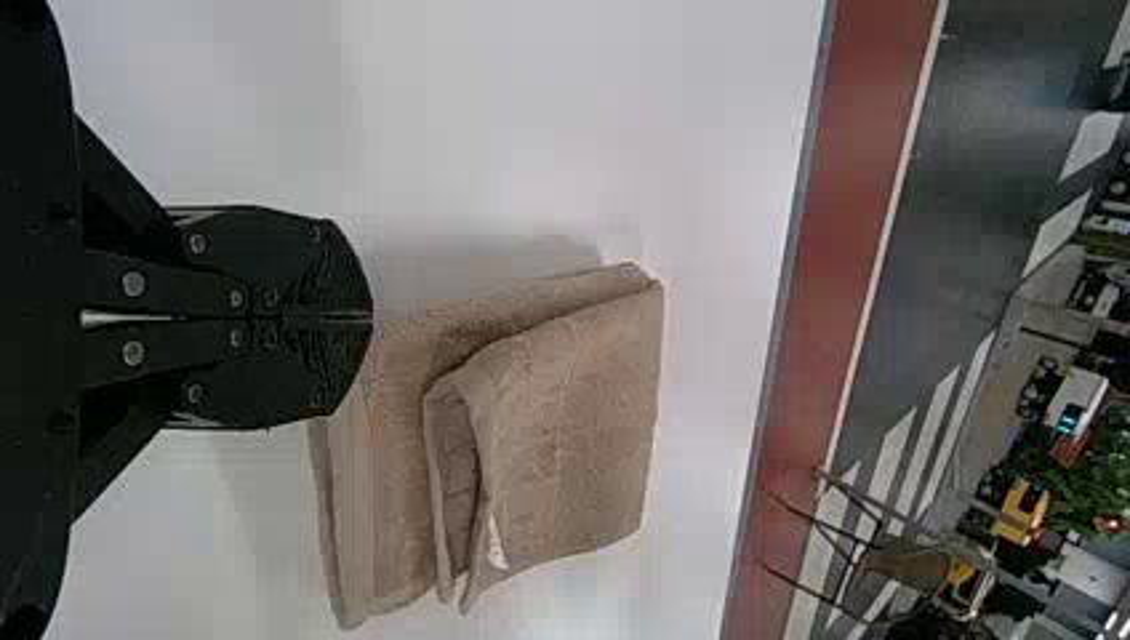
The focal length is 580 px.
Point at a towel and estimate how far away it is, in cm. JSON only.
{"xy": [481, 449], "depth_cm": 27.9}
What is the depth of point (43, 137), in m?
0.098
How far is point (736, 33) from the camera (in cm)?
37.2
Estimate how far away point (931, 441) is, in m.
4.967
